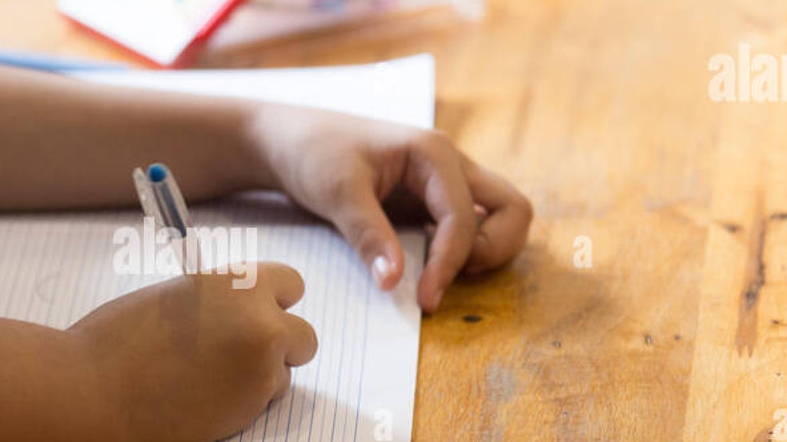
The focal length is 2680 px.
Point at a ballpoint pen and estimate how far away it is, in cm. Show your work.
Position in the image: (167, 209)
Edges: (143, 167), (196, 268)
Span in pixels = √((196 − 143)² + (268 − 167)²) = 114 px
True span ≈ 4.4 cm
Distance = focal length × true span / span in pixels = 2680 × 4.4 / 114 = 103.4 cm
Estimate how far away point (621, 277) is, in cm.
110.4
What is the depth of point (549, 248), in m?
1.129
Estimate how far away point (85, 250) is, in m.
1.126
